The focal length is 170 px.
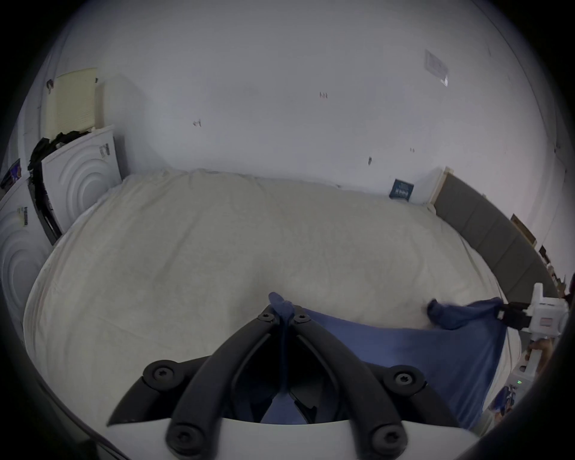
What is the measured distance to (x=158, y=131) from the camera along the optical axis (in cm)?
60.5

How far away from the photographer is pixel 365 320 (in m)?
0.337

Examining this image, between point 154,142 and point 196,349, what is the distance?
94.2 centimetres

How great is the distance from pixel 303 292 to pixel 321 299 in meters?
0.045

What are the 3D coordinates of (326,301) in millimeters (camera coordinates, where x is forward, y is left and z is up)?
(371, -91, -165)

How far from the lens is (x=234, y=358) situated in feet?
0.176

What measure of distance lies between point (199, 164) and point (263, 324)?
2.971 feet

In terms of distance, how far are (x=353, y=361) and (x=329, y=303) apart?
34.5 cm

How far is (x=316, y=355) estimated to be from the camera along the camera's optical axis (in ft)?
0.196

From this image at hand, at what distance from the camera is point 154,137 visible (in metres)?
0.610

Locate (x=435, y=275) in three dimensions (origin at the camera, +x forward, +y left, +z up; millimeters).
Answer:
(448, -534, -162)

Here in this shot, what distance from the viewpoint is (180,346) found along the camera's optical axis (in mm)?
239

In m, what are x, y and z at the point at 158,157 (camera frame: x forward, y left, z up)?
(0.682, 0.692, 0.394)

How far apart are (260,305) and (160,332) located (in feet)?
0.758

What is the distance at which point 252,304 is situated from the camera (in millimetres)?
342

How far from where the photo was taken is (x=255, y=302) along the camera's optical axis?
346 millimetres

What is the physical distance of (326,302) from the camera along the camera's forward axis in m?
0.370
